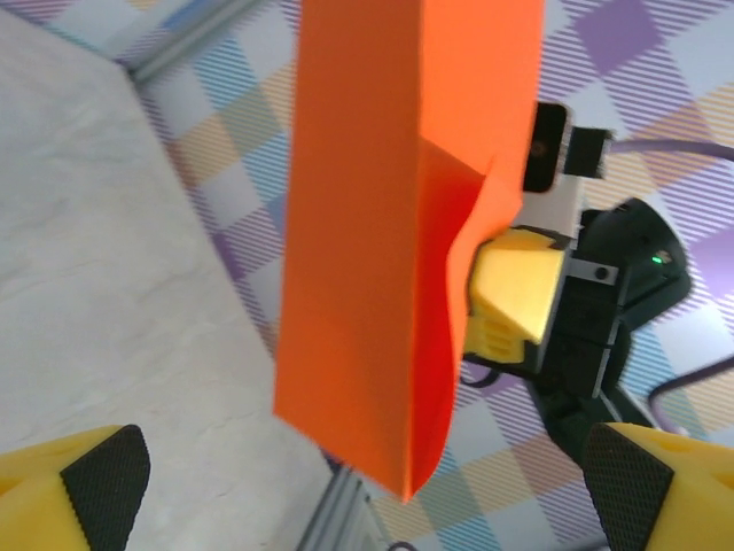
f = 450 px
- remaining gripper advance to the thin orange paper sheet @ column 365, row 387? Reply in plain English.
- The along-axis distance from the fingertips to the thin orange paper sheet @ column 365, row 387 works out to 1.5 in.
